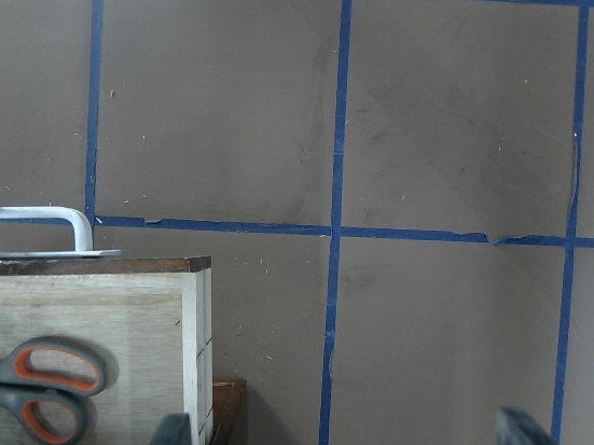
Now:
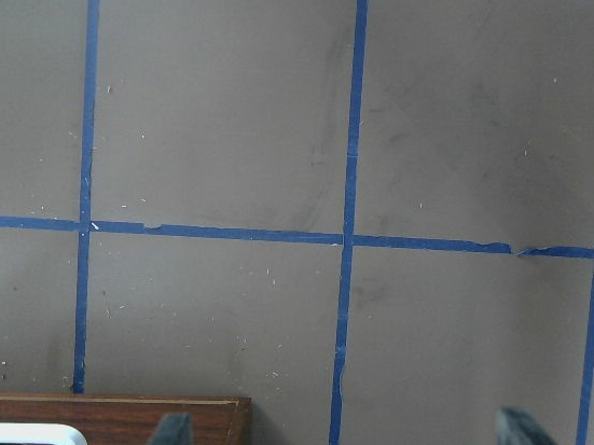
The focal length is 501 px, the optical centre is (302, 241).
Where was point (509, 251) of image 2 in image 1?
[486, 240]
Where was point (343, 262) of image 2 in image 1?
[331, 252]
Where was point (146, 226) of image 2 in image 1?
[146, 221]
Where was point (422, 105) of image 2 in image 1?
[402, 105]
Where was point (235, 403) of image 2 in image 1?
[231, 385]
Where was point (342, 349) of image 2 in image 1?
[331, 334]
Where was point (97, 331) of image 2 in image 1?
hidden
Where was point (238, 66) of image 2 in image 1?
[232, 71]
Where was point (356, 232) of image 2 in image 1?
[343, 224]
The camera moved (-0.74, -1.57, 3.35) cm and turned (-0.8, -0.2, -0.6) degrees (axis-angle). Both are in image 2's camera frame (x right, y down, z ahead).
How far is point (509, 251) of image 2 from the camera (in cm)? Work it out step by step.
Same point in image 1: (486, 240)
Lens distortion: small
Without the rotation = (486, 240) rotated by (0.8, 0.2, 0.6) degrees = (488, 235)
Shift in x = 488 − 509 = -21 px
Pixels from centre = 488 − 302 = 186 px
Depth = (focal length × move right − pixels from centre × move ahead) / shift = (501 × (-0.74) − 186 × 3.35) / (-21) = (-370.74 − 623.1) / (-21) = -993.84 / (-21) = 47.3 cm
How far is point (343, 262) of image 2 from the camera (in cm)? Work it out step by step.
Same point in image 1: (331, 252)
Lens distortion: small
Without the rotation = (331, 252) rotated by (0.8, 0.2, 0.6) degrees = (333, 245)
Shift in y = 245 − 262 = -17 px
Pixels from centre = 245 − 241 = 4 px
Depth = (focal length × move down − pixels from centre × move ahead) / shift = (501 × (-1.57) − 4 × 3.35) / (-17) = (-786.57 − 13.4) / (-17) = -799.97 / (-17) = 47.1 cm
